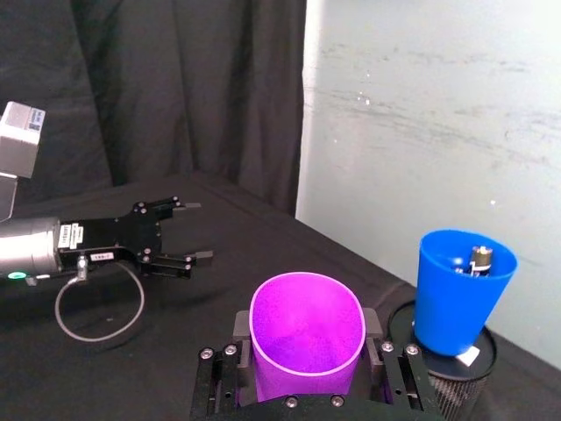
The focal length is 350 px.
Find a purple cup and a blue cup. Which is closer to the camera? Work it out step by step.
Purple cup: pixel (307, 317), depth ≈ 17.1 cm
Blue cup: pixel (454, 304), depth ≈ 23.3 cm
Compare the depths: 17.1 < 23.3
Answer: purple cup
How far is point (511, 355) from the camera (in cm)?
38.6
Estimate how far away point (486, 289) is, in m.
0.222
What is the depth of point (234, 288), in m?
0.481
